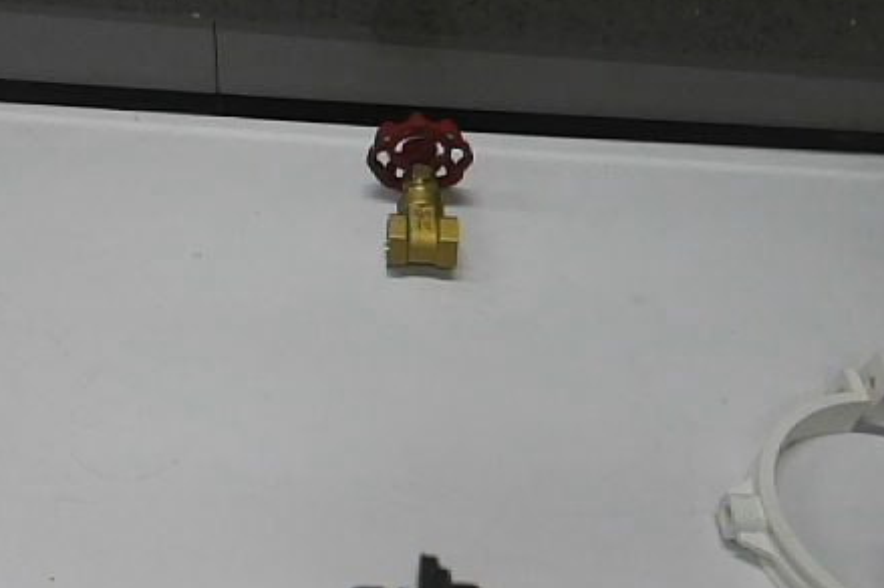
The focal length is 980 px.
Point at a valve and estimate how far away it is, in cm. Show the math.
Pixel: (419, 156)
Edge pixels: (412, 262), (422, 117)
Span in the image = sqrt((422 - 412)^2 + (262 - 117)^2) = 145 px
True span: about 7.3 cm
Depth = focal length * true span / span in the image = 980 * 7.3 / 145 = 49.3 cm
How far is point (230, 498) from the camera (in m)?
0.382
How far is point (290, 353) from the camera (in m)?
0.436
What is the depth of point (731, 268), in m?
0.498
